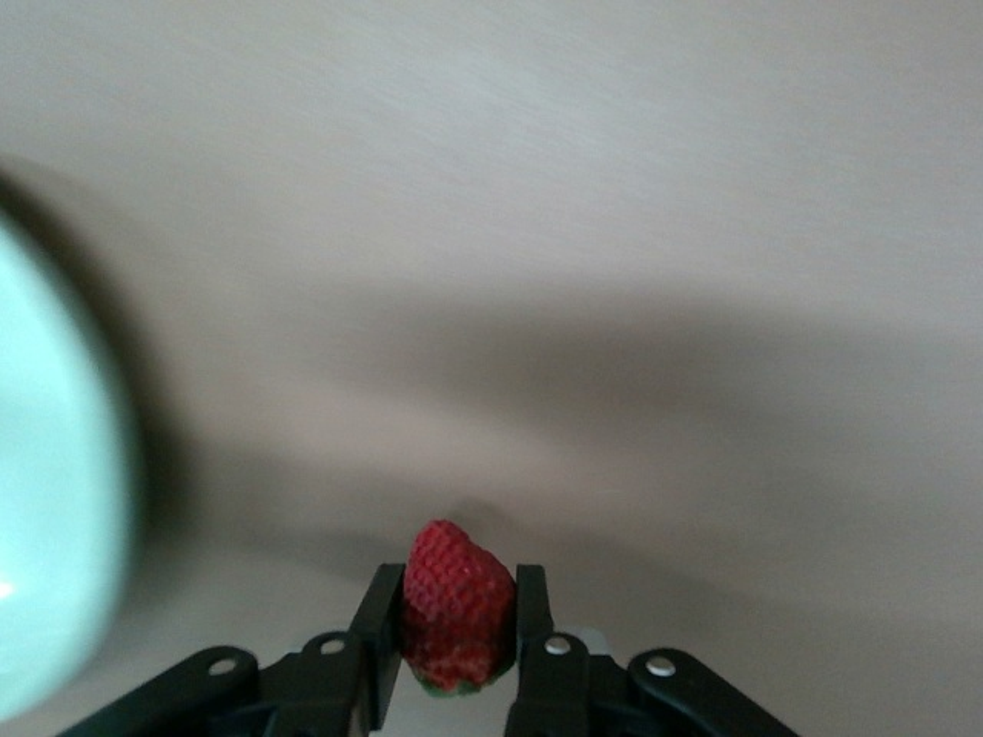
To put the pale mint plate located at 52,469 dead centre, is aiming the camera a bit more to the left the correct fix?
yes
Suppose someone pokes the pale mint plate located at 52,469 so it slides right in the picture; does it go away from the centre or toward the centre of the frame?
toward the centre
